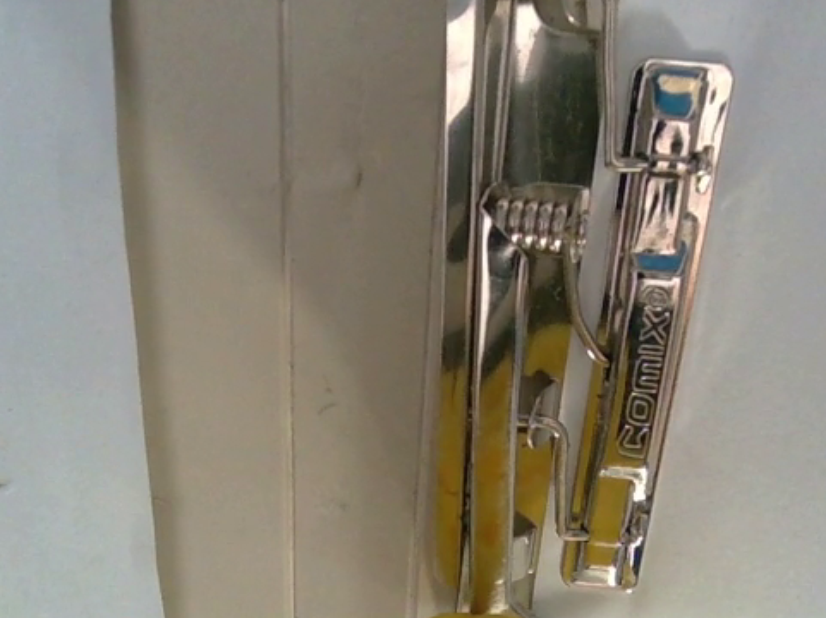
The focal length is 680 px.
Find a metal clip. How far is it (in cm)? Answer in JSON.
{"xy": [529, 55], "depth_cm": 7.7}
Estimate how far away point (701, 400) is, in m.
0.090
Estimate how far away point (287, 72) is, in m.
0.081
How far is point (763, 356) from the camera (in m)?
0.088
